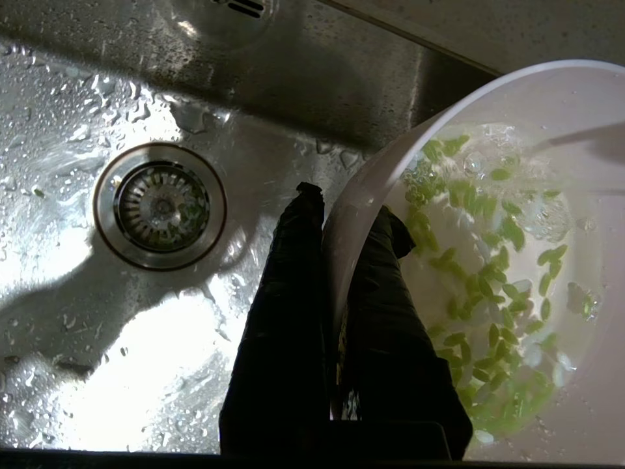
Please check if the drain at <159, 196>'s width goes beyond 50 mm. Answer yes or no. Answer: yes
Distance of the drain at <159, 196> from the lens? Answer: approx. 418 mm
